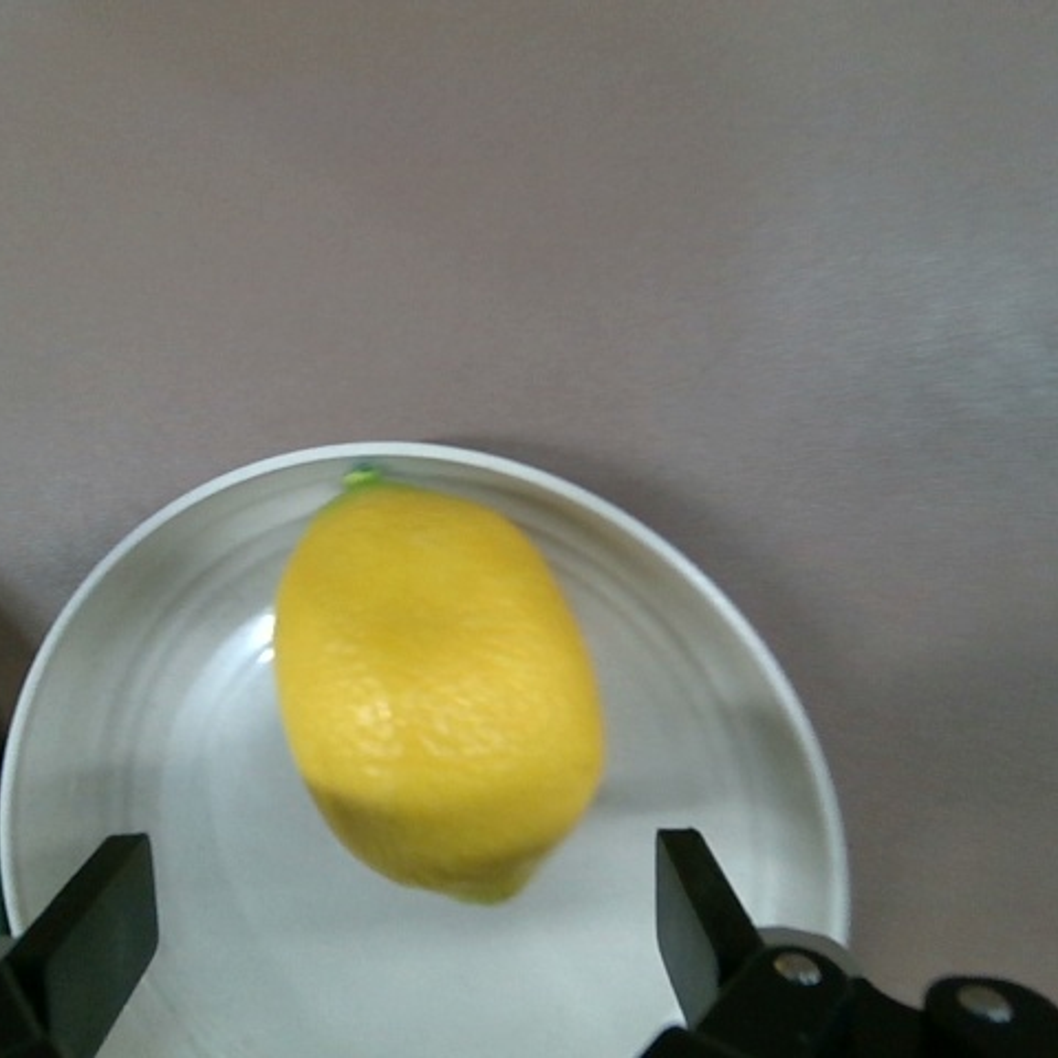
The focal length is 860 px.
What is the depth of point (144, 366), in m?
0.238
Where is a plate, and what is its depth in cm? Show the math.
Location: (146, 728)
Edges: (7, 750), (818, 750)
Apparent span = 818 - 7 = 811 px
Physical span ≈ 20.0 cm
Depth = focal length × physical span / apparent span = 860 × 20.0 / 811 = 21.2 cm
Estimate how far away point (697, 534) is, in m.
0.213
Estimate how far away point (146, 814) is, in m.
0.237
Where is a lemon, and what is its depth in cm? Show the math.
Location: (437, 673)
Edges: (386, 874), (488, 507)
Apparent span = √((488 - 386)² + (874 - 507)²) = 381 px
Physical span ≈ 7.6 cm
Depth = focal length × physical span / apparent span = 860 × 7.6 / 381 = 17.2 cm
